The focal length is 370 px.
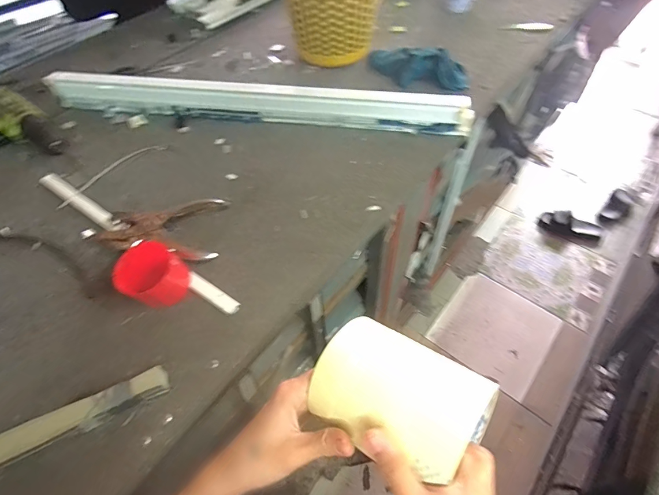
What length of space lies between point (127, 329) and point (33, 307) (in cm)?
12.7

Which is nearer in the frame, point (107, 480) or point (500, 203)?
point (107, 480)

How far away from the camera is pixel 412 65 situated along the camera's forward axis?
660 mm

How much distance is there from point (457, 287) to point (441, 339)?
0.244 metres

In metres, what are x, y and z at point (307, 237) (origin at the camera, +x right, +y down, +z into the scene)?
(-0.029, -0.013, 0.506)

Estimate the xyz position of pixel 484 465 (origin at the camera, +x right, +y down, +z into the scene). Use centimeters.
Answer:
(9.7, 13.6, 23.0)

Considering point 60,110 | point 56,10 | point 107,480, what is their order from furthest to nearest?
point 56,10, point 60,110, point 107,480

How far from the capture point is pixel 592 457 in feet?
3.332

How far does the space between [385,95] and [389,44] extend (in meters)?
0.233

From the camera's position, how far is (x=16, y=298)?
471mm

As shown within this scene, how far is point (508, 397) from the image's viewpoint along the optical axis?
132.6 centimetres

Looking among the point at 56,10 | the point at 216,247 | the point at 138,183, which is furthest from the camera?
the point at 56,10

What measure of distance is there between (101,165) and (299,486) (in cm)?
112.3

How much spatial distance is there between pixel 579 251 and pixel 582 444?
34.66 inches

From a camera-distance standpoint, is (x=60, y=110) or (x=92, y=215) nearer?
(x=92, y=215)

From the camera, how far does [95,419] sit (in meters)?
0.373

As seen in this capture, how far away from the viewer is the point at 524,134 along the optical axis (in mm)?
1537

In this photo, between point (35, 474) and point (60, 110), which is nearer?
point (35, 474)

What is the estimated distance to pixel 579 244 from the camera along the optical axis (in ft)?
5.412

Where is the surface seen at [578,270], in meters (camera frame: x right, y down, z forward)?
(1.076, 0.098, 1.580)

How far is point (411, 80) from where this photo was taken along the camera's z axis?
0.677 meters

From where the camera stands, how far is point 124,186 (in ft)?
1.899

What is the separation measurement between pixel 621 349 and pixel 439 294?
0.643 meters
